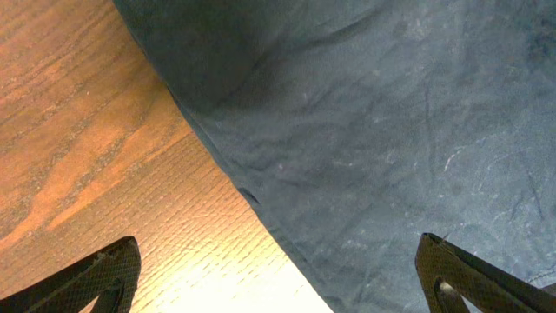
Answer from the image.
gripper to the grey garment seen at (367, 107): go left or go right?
Right
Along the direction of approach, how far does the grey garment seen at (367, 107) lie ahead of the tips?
135 millimetres
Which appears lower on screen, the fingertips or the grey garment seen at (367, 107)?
The fingertips
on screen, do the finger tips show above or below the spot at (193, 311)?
Above
